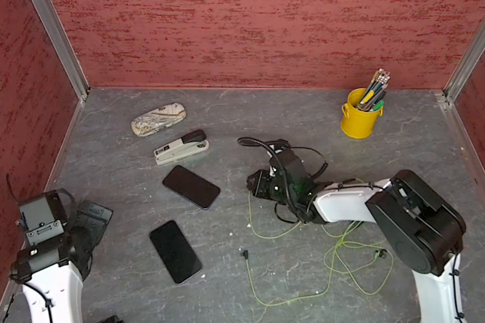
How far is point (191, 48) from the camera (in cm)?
114.7
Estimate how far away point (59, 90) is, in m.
1.140
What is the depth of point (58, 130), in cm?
113.4
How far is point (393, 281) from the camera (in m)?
0.861
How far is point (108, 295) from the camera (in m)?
0.843
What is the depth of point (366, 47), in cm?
113.6
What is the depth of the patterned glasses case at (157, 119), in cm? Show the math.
Physical size ~ 16.9 cm
Endpoints: (131, 132), (183, 106)
Size in the image = sqrt((183 - 131)**2 + (132 - 106)**2) = 58 px
Focal length ~ 390 px
Distance = focal length * physical size / size in the image = 390 * 16.9 / 58 = 113.6 cm
